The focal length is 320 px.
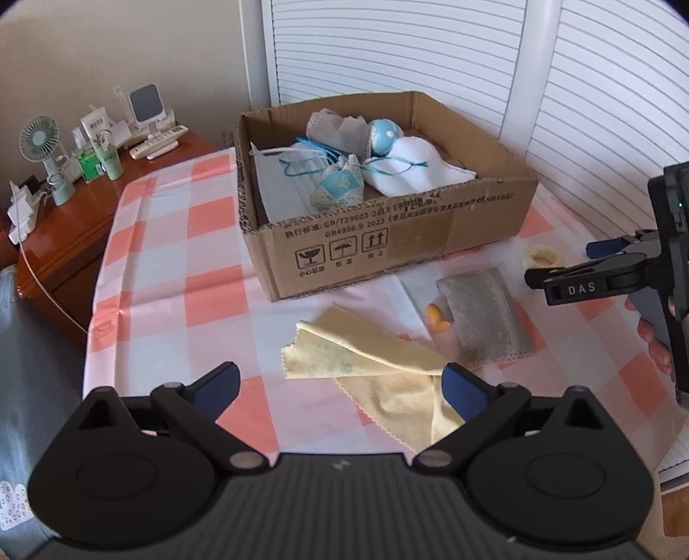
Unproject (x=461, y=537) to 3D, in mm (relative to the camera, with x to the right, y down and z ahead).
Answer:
(19, 39, 36)

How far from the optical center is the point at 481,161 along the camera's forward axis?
0.31m

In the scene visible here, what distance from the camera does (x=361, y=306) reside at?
25.5 cm

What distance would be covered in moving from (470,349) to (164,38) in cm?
97.3

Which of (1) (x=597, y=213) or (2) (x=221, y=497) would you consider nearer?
(2) (x=221, y=497)

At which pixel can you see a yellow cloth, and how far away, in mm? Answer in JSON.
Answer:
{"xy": [366, 366], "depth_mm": 212}

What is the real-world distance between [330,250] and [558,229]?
0.909 ft

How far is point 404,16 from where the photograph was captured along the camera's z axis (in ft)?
1.43

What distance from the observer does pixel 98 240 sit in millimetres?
430

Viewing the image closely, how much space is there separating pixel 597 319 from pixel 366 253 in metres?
0.23

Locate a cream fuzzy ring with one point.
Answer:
[541, 257]

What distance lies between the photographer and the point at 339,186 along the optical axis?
28.1 centimetres

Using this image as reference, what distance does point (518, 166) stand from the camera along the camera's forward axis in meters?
0.26

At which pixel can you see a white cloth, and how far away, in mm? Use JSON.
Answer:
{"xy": [414, 168], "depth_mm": 314}

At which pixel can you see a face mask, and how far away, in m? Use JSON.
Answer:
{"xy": [280, 181], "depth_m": 0.313}

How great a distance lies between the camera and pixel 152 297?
25.8 centimetres

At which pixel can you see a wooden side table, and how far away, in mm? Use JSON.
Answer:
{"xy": [69, 216], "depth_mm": 448}

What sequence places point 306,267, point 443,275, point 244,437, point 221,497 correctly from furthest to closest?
point 443,275, point 306,267, point 244,437, point 221,497

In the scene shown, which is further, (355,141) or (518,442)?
(355,141)

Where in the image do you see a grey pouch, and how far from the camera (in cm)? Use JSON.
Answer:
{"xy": [482, 310], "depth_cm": 23.1}

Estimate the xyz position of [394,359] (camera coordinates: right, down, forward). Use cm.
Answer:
(3.6, 4.7, 21.0)

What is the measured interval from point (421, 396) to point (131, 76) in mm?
952

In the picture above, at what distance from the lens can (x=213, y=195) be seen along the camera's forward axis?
35.3 cm
